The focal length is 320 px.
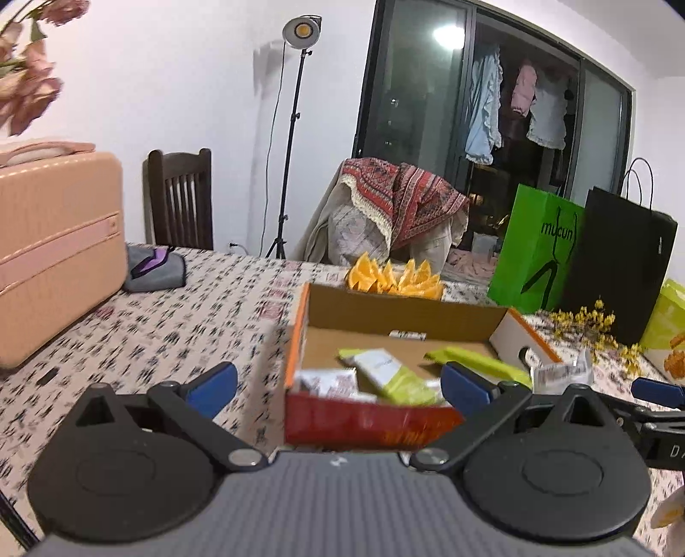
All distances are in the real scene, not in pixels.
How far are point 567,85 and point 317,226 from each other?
117.41 inches

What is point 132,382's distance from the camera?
0.961 feet

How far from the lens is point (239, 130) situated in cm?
142.3

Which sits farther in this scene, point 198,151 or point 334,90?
point 334,90

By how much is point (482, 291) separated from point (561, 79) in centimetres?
295.7

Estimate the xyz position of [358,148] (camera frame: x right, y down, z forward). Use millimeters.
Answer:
(118, -855, 1877)

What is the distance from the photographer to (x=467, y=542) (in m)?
0.035

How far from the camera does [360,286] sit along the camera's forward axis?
1.815 ft

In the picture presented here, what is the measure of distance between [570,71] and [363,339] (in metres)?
3.090

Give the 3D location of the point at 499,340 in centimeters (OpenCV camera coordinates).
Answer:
(25.8, 8.9, 46.8)

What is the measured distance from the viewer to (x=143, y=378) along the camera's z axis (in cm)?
30.4

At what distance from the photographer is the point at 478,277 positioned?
3.030m

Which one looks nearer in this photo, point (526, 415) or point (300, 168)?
point (526, 415)

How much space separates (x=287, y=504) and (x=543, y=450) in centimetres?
5.4

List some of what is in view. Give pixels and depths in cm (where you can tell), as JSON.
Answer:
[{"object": "patterned tablecloth", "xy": [192, 309], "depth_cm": 46.5}, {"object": "white-and-green snack packet", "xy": [385, 369], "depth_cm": 35.7}, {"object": "crumpled white wrapper", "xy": [561, 373], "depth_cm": 30.2}, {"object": "cardboard box", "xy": [402, 317], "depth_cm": 47.1}, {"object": "pink suitcase", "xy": [55, 240]}]

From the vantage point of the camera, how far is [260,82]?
150.4 cm

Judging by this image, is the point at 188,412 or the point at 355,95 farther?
the point at 355,95

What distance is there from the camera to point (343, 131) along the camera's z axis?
174.9 cm
